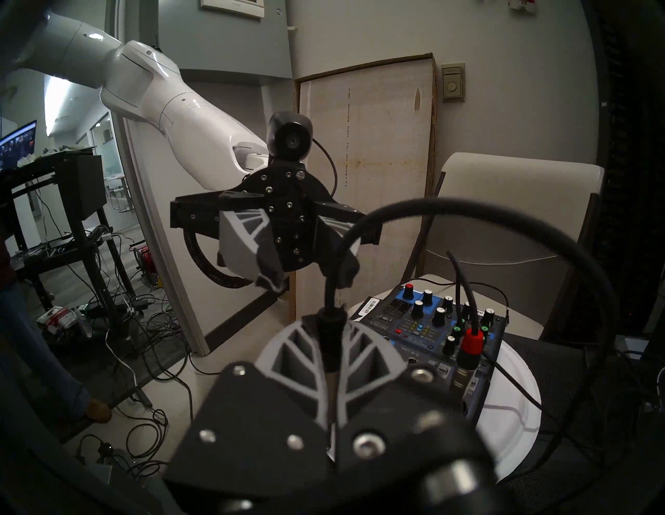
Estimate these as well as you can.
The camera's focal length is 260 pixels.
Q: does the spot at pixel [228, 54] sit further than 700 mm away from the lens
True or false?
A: True.
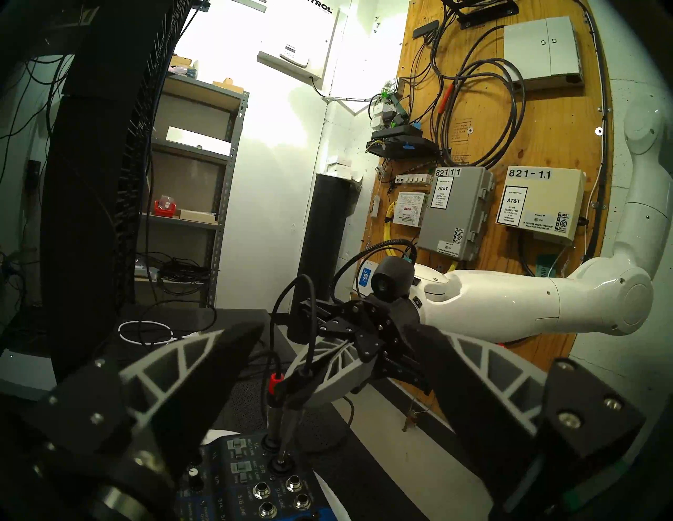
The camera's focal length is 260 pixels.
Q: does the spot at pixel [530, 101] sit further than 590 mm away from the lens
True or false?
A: True.
